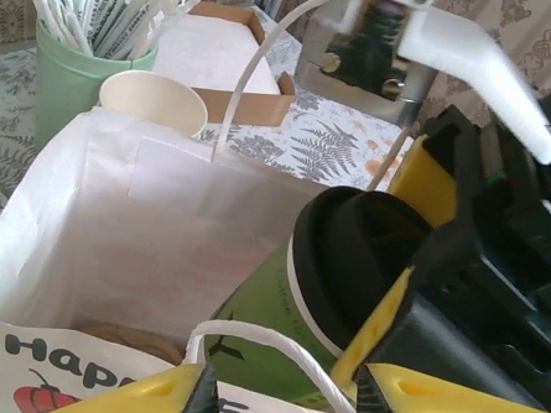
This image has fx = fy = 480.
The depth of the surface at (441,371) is one hundred twenty-two millimetres.
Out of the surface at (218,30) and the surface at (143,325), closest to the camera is the surface at (143,325).
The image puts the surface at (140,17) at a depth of four hundred fifty millimetres.
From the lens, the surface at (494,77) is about one hundred twenty-four millimetres away.
